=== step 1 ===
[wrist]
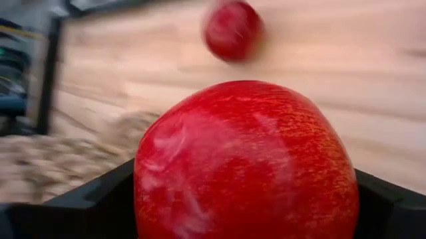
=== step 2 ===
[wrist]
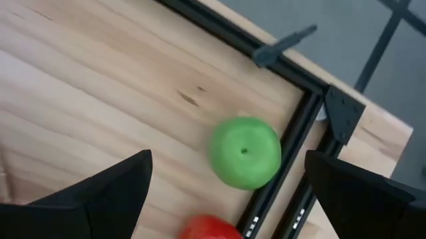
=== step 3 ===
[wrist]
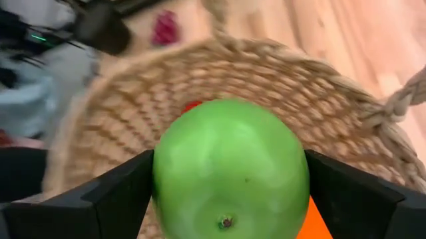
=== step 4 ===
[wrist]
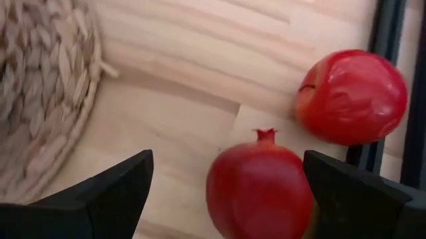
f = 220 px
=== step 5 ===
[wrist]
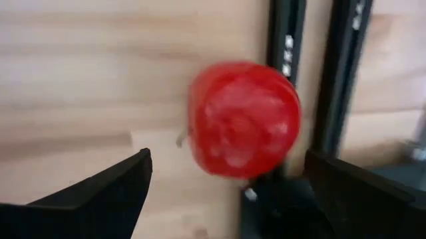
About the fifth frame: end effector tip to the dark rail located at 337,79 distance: 131 millimeters
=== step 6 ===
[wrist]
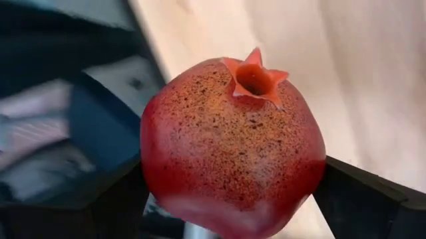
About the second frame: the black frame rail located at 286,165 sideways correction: 87 millimeters right
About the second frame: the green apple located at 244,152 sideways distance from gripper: 23 millimeters right
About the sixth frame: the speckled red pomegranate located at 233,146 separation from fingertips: 42 millimeters
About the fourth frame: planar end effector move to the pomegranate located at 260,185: 21 millimeters right, 32 millimeters down
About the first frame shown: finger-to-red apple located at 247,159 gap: 49 millimeters
